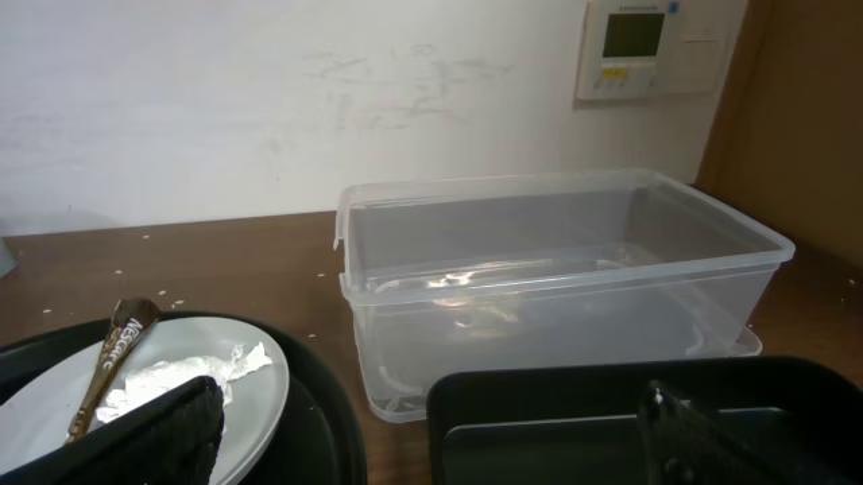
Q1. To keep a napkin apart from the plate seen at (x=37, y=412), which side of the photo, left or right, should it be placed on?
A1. right

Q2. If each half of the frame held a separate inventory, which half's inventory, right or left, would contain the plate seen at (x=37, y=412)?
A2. left

